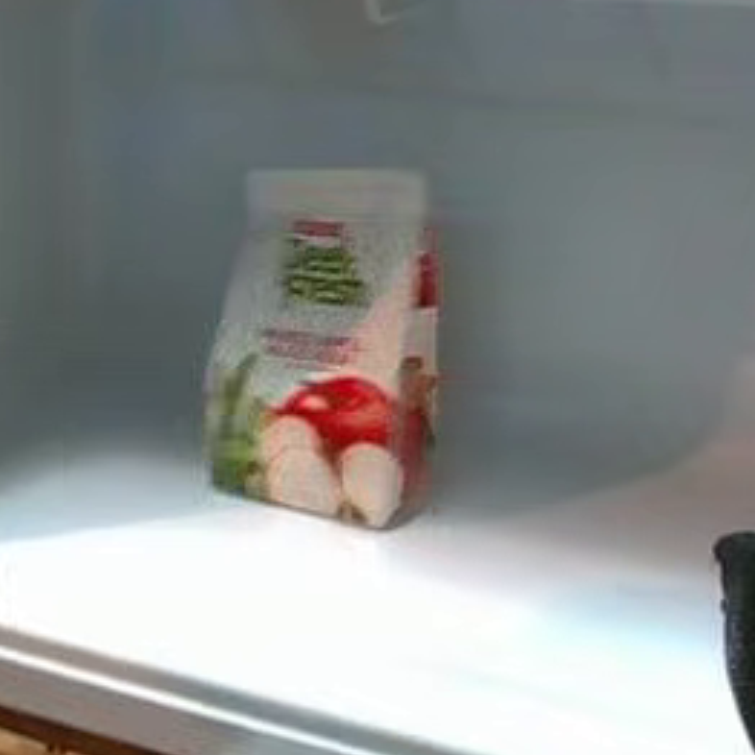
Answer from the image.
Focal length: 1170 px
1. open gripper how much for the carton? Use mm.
78 mm
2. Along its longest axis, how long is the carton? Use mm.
120 mm
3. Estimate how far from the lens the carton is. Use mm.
395 mm
